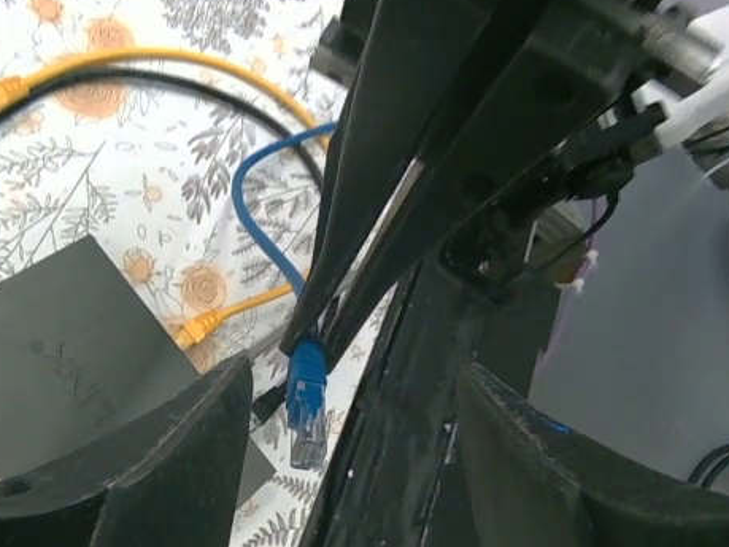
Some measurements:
Where along the depth axis is the cloth located at (x=196, y=207), counting from the camera? I need it in centimeters. No need to be exact. Number only.
38
Distance from camera: which is greater, the surface at (x=532, y=446) or the surface at (x=205, y=128)?
surface at (x=205, y=128)
The surface at (x=169, y=535) and the surface at (x=413, y=21): which of them is farther from the lens?
surface at (x=413, y=21)
How do the surface at (x=254, y=288) and the surface at (x=186, y=543) compare, which is closer to the camera?
surface at (x=186, y=543)
From this vantage point, how far off is the surface at (x=613, y=460)? I need it in centimeters. No need to be exact. Number only.
9
